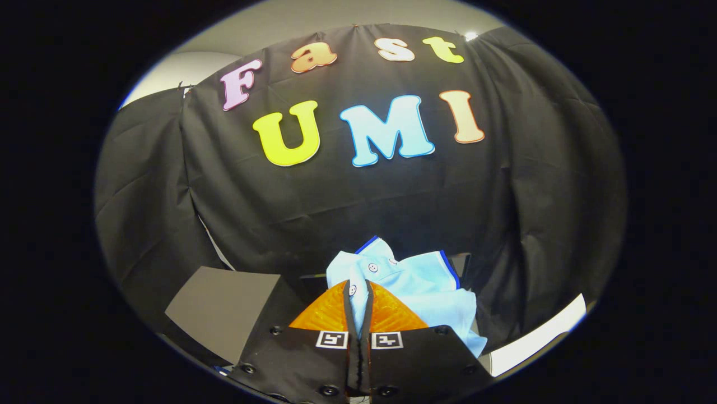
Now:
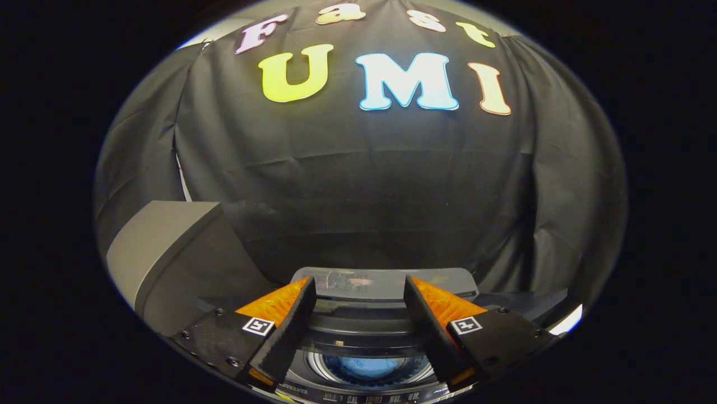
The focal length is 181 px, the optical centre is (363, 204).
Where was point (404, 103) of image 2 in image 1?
[389, 155]
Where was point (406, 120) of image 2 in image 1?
[393, 170]
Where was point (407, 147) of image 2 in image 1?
[393, 186]
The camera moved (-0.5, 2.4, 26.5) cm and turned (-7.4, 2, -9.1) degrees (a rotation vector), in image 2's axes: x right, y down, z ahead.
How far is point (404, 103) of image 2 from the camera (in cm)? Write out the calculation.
Same point in image 1: (389, 155)
Lens distortion: too large to triangulate
Depth by eye ≈ 42.7 cm
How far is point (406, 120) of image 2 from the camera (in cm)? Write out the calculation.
Same point in image 1: (393, 170)
Lens distortion: too large to triangulate
Depth by eye ≈ 45.2 cm
